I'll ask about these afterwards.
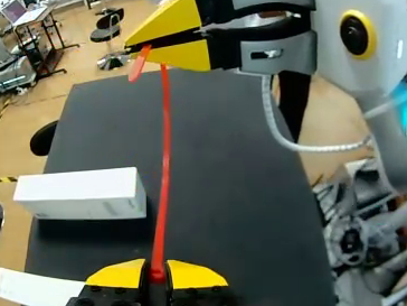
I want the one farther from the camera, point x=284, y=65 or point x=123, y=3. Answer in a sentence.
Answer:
It's point x=123, y=3.
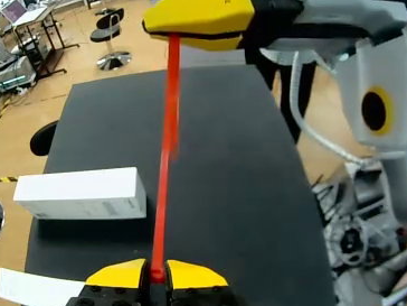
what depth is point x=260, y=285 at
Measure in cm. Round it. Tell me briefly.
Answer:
41 centimetres or so.
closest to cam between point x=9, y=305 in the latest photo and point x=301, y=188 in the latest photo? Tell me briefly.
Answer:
Point x=301, y=188 in the latest photo, it seems.
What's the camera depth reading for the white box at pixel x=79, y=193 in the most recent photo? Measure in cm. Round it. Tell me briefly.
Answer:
39 centimetres, roughly.
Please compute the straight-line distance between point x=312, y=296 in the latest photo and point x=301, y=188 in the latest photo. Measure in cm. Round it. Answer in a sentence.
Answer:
It's about 25 centimetres.
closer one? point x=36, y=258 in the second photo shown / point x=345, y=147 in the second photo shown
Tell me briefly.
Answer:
point x=36, y=258 in the second photo shown
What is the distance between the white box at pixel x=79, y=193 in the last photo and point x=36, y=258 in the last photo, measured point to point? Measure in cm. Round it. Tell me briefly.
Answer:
Close to 22 centimetres.
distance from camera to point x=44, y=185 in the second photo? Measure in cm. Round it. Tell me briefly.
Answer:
Maybe 40 centimetres.
